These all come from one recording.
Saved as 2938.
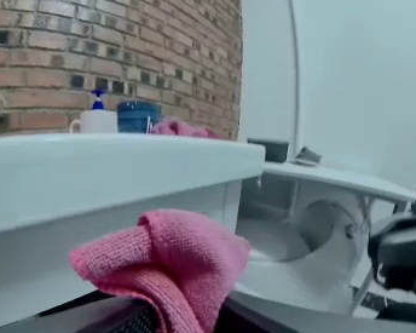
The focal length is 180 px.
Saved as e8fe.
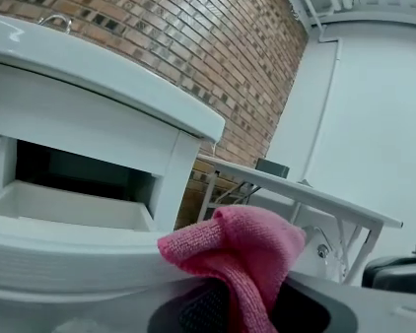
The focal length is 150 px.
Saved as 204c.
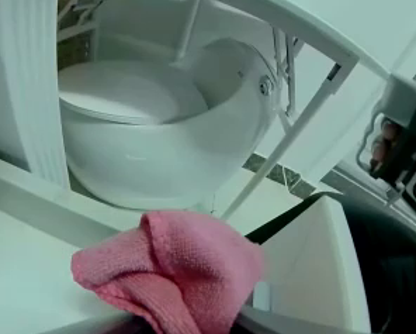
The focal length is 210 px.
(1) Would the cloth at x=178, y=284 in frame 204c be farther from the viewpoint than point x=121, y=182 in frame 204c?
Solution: no
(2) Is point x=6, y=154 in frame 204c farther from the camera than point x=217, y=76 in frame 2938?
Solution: no
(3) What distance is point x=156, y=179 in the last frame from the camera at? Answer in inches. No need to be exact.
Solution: 23
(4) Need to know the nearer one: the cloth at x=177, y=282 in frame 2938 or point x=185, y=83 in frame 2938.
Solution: cloth at x=177, y=282 in frame 2938
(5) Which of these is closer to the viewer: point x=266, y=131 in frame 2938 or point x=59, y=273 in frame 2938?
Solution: point x=59, y=273 in frame 2938
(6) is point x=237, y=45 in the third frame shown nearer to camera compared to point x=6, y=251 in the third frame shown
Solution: no
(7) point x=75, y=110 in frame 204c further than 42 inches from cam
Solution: no
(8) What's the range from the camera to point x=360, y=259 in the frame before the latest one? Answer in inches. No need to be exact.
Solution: 9
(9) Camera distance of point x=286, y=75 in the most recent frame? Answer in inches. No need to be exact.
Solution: 23
